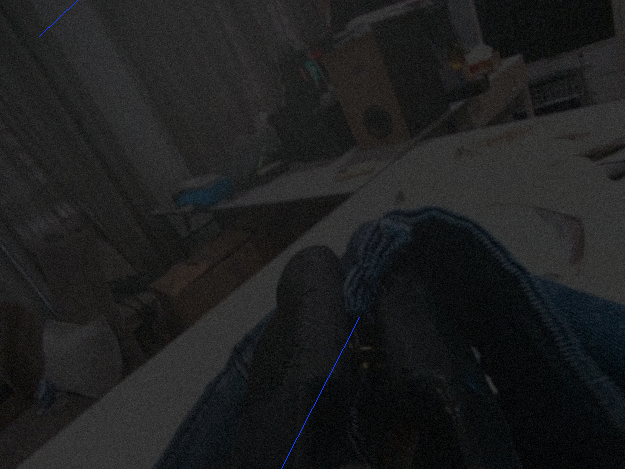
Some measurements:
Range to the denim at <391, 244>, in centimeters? 7.5 cm
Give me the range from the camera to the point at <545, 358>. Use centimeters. 7.1 cm
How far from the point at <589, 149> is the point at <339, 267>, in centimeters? 68.7 cm
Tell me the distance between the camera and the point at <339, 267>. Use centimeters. 8.1 cm
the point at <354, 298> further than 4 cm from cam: yes
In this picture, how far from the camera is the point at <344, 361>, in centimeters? 6.1 cm
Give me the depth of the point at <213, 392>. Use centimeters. 11.4 cm
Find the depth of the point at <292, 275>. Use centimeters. 7.9 cm
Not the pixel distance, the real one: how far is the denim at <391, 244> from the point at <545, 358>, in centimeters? 3.4 cm
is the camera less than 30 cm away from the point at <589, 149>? no
